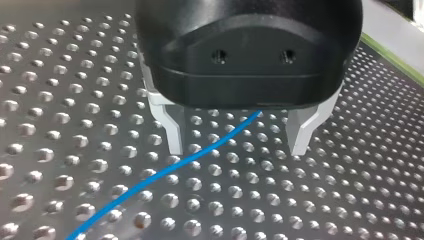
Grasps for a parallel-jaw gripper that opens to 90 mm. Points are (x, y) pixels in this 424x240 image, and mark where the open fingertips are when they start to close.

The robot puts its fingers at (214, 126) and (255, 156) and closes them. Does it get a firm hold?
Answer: No

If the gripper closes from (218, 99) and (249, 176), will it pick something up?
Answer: No

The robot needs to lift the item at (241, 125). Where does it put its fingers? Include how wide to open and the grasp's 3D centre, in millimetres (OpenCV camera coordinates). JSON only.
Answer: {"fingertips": [[195, 150], [261, 119]], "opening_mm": 75, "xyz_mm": [12, 3, 228]}

